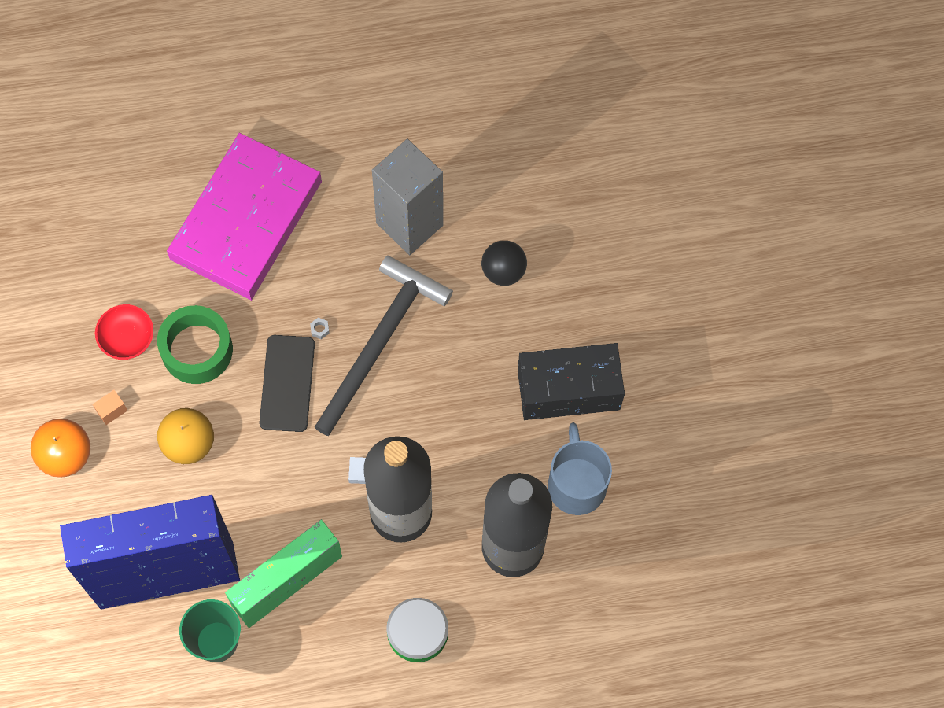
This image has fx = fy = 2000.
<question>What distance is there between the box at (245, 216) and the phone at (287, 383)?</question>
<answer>About 0.26 m</answer>
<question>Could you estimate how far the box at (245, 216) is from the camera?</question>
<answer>About 2.94 m</answer>
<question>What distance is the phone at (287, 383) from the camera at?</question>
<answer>About 2.89 m</answer>
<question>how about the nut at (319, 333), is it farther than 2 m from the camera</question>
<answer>Yep</answer>
